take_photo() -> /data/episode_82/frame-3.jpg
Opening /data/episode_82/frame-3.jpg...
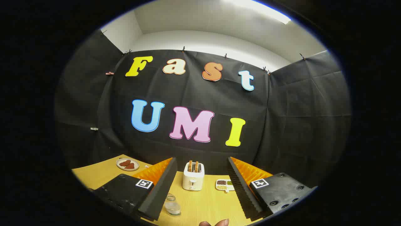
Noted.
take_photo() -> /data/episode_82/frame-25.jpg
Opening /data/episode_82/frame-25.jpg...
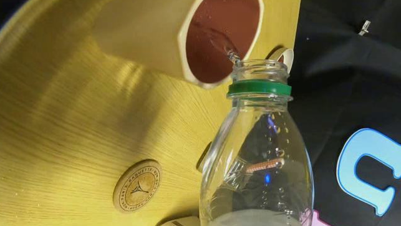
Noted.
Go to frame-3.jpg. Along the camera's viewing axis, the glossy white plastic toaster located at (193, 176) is 46.2 cm out.
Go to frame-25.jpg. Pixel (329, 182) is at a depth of 53.3 cm.
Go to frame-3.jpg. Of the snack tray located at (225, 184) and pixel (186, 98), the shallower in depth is the snack tray located at (225, 184).
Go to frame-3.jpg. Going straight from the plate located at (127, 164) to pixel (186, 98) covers 81.4 cm.
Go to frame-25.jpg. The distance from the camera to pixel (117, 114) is 22.7 cm.
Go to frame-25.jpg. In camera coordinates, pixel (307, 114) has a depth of 66.9 cm.
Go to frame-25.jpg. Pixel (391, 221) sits 37.7 cm from the camera.
